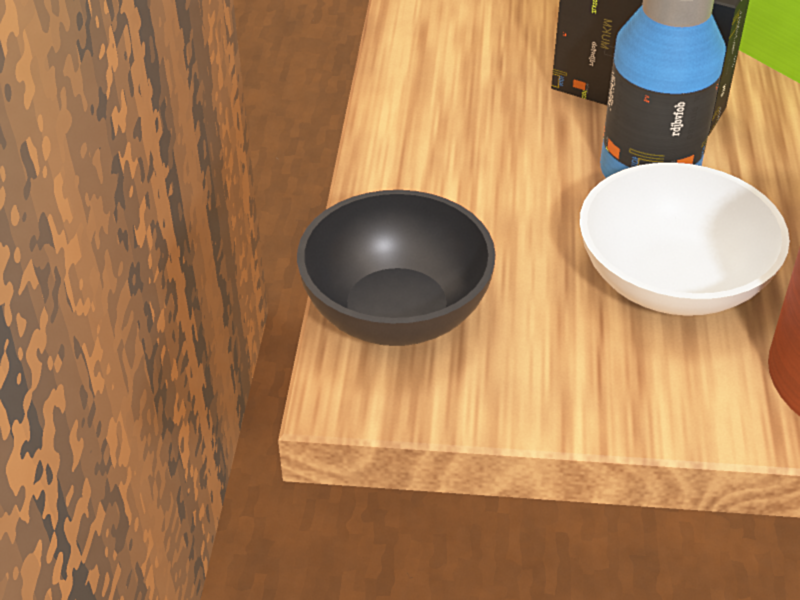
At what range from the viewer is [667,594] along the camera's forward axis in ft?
3.907

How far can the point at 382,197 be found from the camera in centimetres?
54.3

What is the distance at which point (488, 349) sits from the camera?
1.708 feet

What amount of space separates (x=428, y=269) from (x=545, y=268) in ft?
0.174

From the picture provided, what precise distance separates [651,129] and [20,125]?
0.335 m

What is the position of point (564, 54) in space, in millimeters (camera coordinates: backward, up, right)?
(-636, 125, 84)

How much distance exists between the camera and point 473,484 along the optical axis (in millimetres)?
497

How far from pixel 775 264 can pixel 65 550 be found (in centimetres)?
48.7

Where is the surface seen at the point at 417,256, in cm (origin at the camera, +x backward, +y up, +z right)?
(-55.1, 1.9, 0.8)

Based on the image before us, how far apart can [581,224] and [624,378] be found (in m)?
0.070

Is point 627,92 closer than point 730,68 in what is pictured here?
Yes

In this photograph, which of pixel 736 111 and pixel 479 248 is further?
pixel 736 111

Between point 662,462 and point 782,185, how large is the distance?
18.5 cm

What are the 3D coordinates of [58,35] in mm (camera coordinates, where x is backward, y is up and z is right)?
(-719, 153, -197)

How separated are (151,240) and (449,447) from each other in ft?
1.684

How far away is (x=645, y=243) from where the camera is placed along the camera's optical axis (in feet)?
1.842

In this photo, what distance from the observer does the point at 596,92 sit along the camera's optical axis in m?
0.641

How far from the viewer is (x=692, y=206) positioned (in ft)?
1.853

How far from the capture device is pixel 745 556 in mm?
1221

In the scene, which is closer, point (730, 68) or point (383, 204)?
point (383, 204)

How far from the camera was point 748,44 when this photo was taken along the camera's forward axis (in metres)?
0.673
